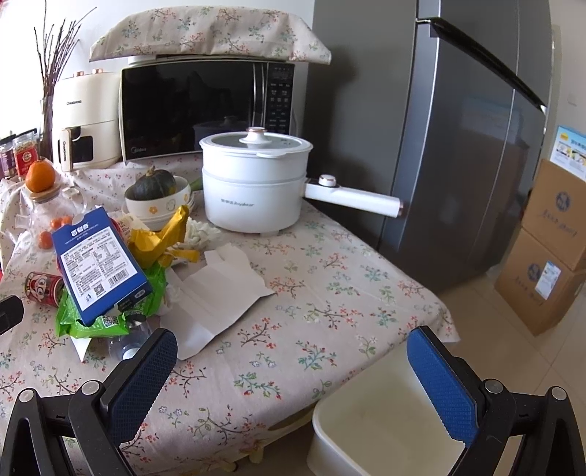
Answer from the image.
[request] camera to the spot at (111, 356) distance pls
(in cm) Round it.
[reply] About 25 cm.
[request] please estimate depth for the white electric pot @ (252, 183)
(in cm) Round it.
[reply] About 47 cm.
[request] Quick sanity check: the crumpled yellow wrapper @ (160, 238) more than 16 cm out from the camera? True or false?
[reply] True.
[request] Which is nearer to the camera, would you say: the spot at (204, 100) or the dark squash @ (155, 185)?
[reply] The dark squash @ (155, 185).
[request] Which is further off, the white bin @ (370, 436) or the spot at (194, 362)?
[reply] The white bin @ (370, 436).
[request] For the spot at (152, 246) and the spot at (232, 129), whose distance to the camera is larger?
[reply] The spot at (232, 129).
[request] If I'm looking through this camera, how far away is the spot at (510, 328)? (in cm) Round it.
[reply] About 72 cm.
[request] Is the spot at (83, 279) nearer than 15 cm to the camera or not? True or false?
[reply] False.
